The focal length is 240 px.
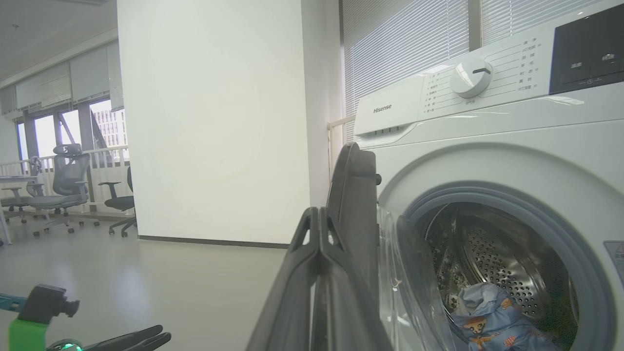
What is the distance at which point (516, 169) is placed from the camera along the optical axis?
0.314m

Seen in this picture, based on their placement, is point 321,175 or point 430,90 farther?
point 321,175

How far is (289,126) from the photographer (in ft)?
6.086

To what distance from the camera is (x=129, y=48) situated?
2109 millimetres

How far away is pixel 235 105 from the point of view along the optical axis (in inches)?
77.44

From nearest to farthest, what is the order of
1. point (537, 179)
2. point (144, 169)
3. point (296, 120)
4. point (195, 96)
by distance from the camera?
point (537, 179)
point (296, 120)
point (195, 96)
point (144, 169)

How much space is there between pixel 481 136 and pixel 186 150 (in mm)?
2299

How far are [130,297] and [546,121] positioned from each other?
1825 millimetres

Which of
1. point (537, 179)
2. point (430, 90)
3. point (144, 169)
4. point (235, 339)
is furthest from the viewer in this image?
point (144, 169)

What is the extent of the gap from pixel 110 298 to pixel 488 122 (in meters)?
1.842

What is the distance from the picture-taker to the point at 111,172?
315.6 cm

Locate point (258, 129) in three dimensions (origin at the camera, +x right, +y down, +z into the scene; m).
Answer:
(-0.413, -0.525, 1.937)

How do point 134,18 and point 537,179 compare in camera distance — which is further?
point 134,18

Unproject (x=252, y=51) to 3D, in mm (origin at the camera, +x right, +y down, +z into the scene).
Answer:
(-444, -1121, 1863)

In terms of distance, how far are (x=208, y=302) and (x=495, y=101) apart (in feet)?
4.841

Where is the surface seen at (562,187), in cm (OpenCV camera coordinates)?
(30.7, -0.7, 27.2)

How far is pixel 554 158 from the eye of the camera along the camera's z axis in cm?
26.8

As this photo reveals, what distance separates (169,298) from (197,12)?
213.3 cm

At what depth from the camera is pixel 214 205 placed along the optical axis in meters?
2.151

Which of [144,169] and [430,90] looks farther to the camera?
[144,169]

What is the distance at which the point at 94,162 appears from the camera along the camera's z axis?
324.6cm

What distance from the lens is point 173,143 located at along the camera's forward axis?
2.196 m

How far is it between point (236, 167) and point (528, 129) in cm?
197.4
